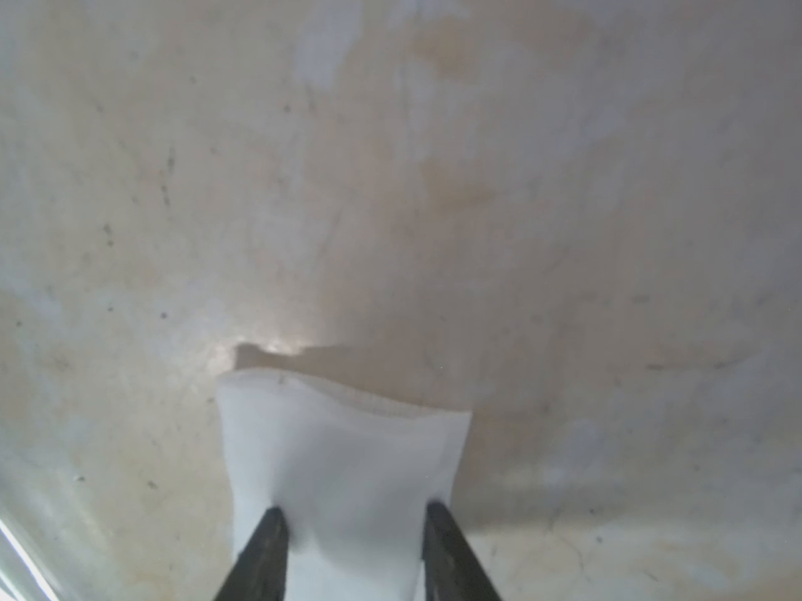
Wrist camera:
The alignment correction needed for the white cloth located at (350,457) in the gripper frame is 0 cm to the left and 2 cm up.
